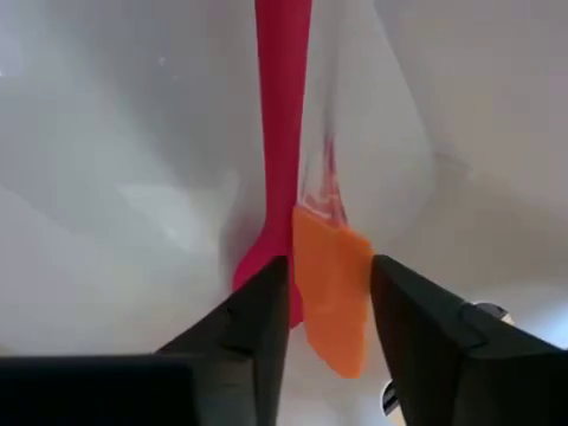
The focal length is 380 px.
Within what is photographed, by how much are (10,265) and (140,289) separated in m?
0.039

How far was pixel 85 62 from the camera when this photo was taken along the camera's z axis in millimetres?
103

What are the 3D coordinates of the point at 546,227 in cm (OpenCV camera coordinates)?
(9.1, 0.5, 12.8)

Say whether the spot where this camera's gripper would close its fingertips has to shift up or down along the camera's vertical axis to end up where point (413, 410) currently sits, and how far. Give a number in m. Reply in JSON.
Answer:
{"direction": "down", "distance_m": 0.023}

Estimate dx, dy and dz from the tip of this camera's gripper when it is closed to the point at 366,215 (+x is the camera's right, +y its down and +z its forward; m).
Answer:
(0.020, -0.016, 0.055)

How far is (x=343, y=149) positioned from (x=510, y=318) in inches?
3.37

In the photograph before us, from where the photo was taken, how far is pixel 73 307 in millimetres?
133

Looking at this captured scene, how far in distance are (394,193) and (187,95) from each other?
0.094 meters

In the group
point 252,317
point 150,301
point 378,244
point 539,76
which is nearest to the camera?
point 252,317

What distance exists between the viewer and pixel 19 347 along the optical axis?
13.1cm

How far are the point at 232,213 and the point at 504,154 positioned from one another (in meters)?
0.094

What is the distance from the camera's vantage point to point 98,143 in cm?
11.3

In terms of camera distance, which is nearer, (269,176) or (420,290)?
(420,290)

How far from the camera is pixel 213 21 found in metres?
0.108

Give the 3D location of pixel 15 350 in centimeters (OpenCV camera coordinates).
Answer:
(-8.8, 4.5, 13.0)

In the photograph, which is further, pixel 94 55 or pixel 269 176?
pixel 269 176

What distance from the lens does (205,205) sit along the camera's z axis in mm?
132

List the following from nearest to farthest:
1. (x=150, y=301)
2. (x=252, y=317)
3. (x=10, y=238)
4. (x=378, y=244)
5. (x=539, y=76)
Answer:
(x=252, y=317) → (x=539, y=76) → (x=10, y=238) → (x=150, y=301) → (x=378, y=244)

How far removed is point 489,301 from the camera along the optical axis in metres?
0.139

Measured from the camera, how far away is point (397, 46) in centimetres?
13.0

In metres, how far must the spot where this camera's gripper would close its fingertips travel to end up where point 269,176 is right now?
0.040

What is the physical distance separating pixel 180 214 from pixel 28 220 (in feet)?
0.140

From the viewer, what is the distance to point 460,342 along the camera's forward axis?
0.061 metres

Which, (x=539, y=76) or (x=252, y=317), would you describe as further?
(x=539, y=76)

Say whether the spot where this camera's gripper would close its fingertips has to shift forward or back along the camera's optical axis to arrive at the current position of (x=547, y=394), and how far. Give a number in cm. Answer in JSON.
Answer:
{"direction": "back", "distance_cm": 6.6}

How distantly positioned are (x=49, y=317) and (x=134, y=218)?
0.045 meters

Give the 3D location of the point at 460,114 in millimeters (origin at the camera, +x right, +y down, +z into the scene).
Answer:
(59, -33, 126)
